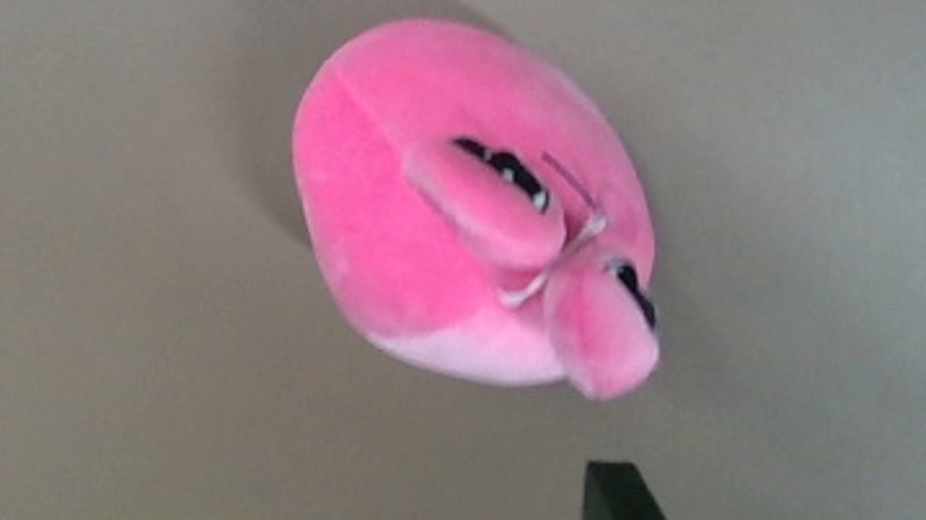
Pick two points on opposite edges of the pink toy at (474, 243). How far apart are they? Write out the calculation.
True span ≈ 14.8 cm
Edge pixels: (474, 29), (474, 379)
Apparent span = 379 − 29 = 350 px
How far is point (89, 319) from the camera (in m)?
0.566
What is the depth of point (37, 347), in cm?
57.4
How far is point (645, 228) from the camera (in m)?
0.444
